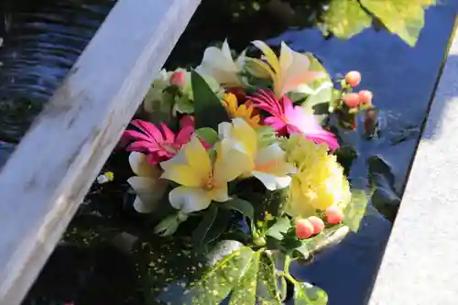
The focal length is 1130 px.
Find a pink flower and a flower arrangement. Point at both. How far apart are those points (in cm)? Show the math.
Pink flower: pixel (291, 119), depth ≈ 124.4 cm
Flower arrangement: pixel (244, 175), depth ≈ 116.7 cm
Offset in the image plane ≈ 8.0 cm
Depth offset = 124.4 - 116.7 = 7.7 cm
Straight-line distance = √(offset in the image plane² + depth offset²) = √(8.0² + 7.7²) = 11.1 cm
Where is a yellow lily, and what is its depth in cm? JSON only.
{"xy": [201, 175], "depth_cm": 116.0}
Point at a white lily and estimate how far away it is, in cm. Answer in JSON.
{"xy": [283, 69], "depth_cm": 127.9}
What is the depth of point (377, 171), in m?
1.365
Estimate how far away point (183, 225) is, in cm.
121.6
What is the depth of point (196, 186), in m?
1.165
